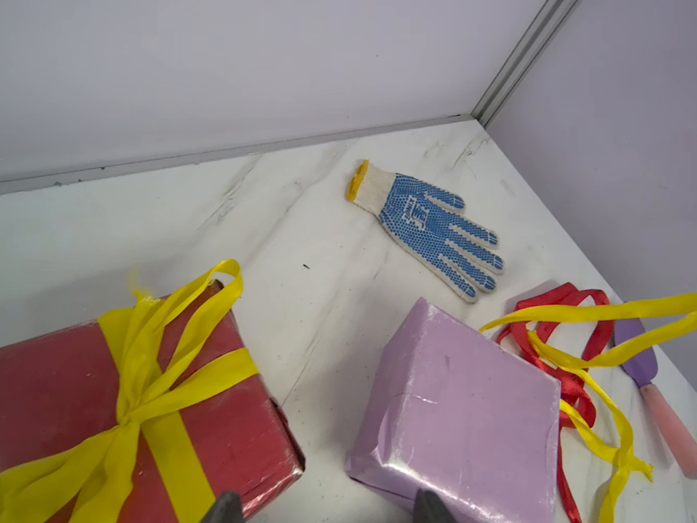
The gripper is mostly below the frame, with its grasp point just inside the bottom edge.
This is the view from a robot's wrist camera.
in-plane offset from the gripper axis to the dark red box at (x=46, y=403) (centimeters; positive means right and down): (-15, 3)
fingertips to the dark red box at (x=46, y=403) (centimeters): 17
